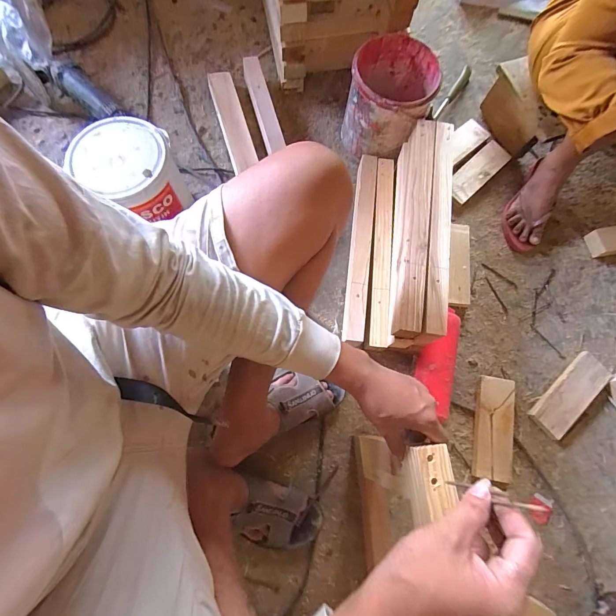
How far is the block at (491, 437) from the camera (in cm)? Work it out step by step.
Edges: (497, 378), (491, 481)
True span ≈ 20.5 cm
Span in the image = √((497 - 491)² + (481 - 378)²) = 103 px
Focal length ≈ 350 px
Distance = focal length · true span / span in the image = 350 · 20.5 / 103 = 69.7 cm
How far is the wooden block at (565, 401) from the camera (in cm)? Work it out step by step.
Edges: (601, 362), (541, 429)
True span ≈ 18.4 cm
Span in the image = √((601 - 541)² + (429 - 362)²) = 90 px
Distance = focal length · true span / span in the image = 350 · 18.4 / 90 = 71.6 cm
